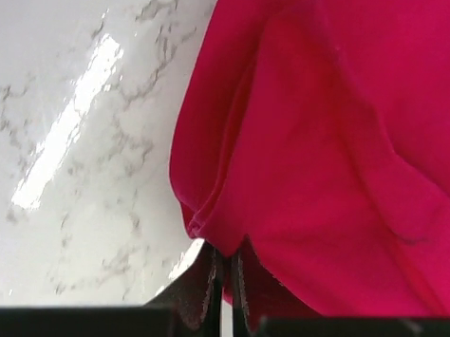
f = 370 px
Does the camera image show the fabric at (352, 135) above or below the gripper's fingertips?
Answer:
In the camera image, the fabric at (352, 135) is above the gripper's fingertips.
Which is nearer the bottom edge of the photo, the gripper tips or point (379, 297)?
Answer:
Point (379, 297) is closer to the bottom edge than the gripper tips.
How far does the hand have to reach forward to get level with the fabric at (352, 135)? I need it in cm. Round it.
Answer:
Approximately 4 centimeters.
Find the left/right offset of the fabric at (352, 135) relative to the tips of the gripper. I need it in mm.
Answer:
Best guess: 55 millimeters to the right.
